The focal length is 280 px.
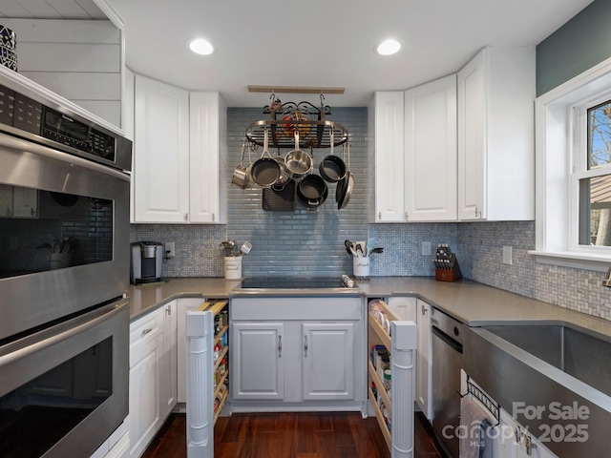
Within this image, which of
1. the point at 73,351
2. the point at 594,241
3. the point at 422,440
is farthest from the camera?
the point at 422,440

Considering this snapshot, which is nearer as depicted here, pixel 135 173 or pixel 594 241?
pixel 594 241

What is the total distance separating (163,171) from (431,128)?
78.2 inches

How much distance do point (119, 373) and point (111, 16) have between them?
1.46 meters

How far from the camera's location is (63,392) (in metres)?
0.79

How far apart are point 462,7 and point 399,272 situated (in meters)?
1.84

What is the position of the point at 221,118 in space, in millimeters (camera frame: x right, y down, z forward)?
(-672, -887, 2277)

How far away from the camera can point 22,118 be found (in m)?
0.68

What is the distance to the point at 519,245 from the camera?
179cm

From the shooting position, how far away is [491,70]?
1684 millimetres

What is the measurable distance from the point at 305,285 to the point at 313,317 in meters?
0.27

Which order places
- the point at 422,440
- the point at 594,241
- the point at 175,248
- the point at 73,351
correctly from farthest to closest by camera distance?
the point at 175,248
the point at 422,440
the point at 594,241
the point at 73,351

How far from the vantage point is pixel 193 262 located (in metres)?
2.46

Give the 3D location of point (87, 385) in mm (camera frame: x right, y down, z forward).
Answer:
(-676, 486, 876)

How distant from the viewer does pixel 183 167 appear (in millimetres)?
2145

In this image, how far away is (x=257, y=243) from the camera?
2.49 metres

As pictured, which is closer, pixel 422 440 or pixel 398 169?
pixel 422 440

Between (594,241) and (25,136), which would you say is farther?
(594,241)

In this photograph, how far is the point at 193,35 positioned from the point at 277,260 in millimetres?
1681

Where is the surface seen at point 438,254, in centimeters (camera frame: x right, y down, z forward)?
(109, 21, 232)

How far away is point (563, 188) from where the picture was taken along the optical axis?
1.60m

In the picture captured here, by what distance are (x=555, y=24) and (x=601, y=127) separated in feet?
1.96

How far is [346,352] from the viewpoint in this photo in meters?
1.93
